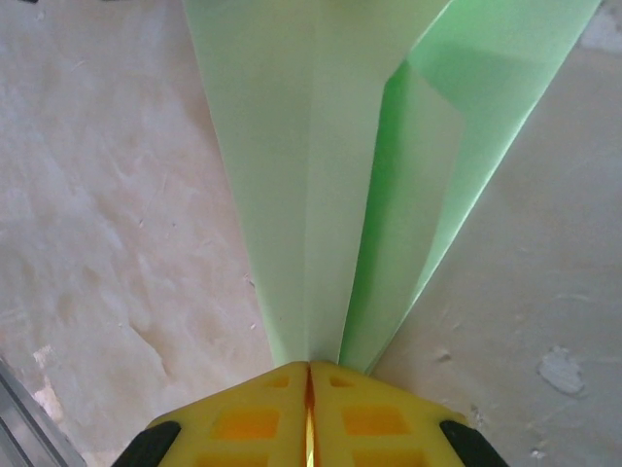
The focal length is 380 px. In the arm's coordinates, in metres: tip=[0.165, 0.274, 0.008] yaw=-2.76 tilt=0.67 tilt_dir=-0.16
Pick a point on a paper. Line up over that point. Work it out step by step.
Paper: pixel (296, 72)
Going straight down, the gripper lands at: (317, 379)
Error right in the image ~ -0.005 m
Error up in the image ~ 0.073 m
Image right, in the arm's axes = (cos(yaw), sin(yaw)) = (cos(-2.76), sin(-2.76)) = (-0.928, -0.372)
Image up, in the arm's axes = (-sin(yaw), cos(yaw)) = (0.372, -0.928)
Move = error right * image right + error up * image up = -0.005 * (-0.928, -0.372) + 0.073 * (0.372, -0.928) = (0.032, -0.066) m
Goal = tip + move = (0.165, 0.274) + (0.032, -0.066) = (0.197, 0.208) m
Length of the move = sqrt(0.032**2 + (-0.066)**2) = 0.073 m
Lined up before moving (within 0.02 m)? 0.073 >= 0.02, so no
